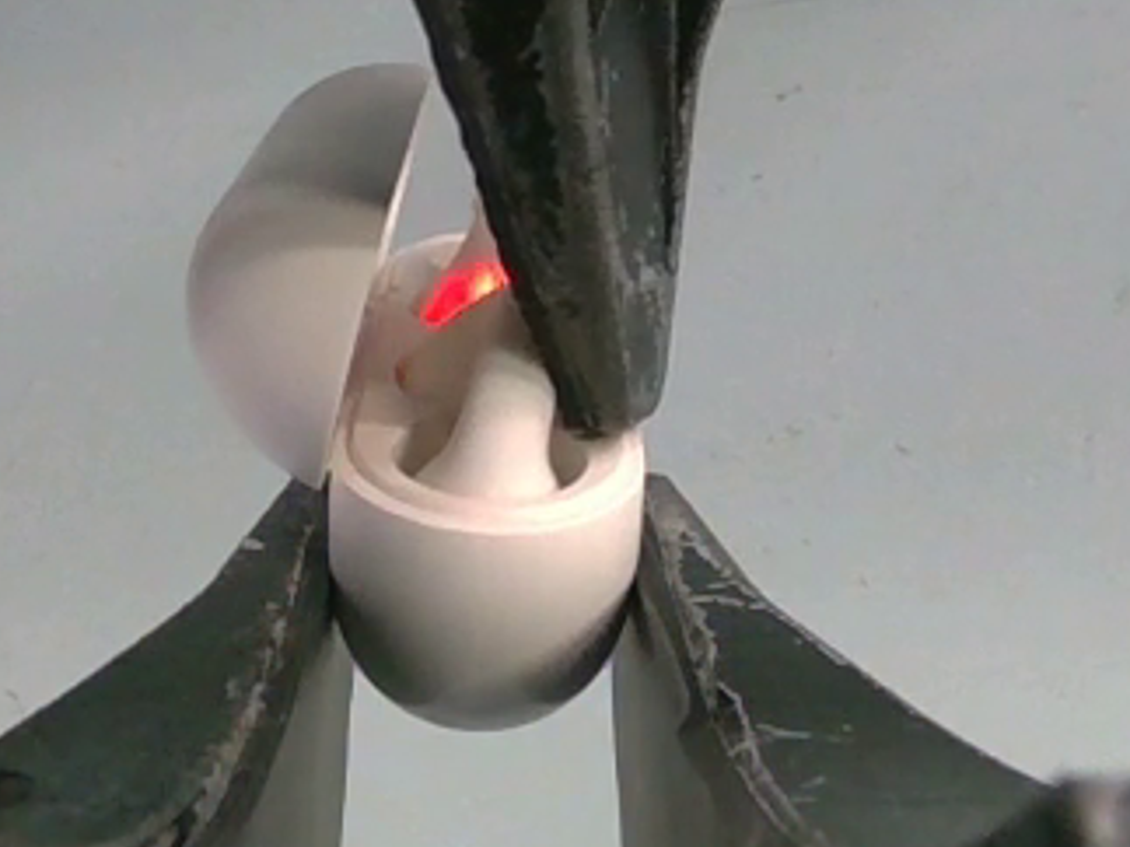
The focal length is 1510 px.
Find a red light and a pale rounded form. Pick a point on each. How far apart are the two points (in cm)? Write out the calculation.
Red light: pixel (456, 285), depth ≈ 11.4 cm
Pale rounded form: pixel (488, 509), depth ≈ 10.7 cm
Offset in the image plane ≈ 1.6 cm
Depth offset = 11.4 − 10.7 = 0.7 cm
Straight-line distance = √(offset in the image plane² + depth offset²) = √(1.6² + 0.7²) = 1.7 cm
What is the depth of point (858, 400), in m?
0.40
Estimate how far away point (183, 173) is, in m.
0.48
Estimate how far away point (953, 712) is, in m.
0.37
